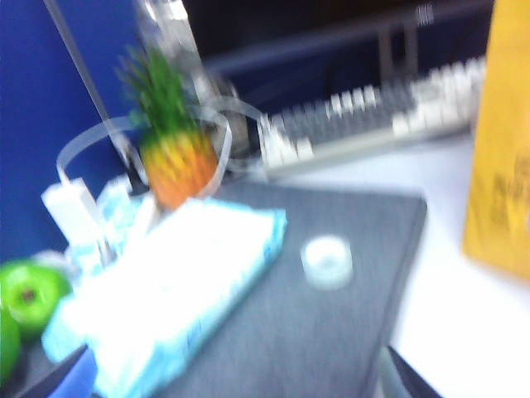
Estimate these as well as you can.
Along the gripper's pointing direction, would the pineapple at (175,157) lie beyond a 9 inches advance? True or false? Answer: true
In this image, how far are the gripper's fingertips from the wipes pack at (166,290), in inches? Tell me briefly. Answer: 9.3 inches, roughly.
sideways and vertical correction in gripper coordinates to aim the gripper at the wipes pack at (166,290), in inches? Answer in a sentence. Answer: You'd move 3.2 inches left and 5.5 inches down.
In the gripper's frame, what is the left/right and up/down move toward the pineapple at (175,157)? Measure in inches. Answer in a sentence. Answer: Shift 4.8 inches left and 4.4 inches down.
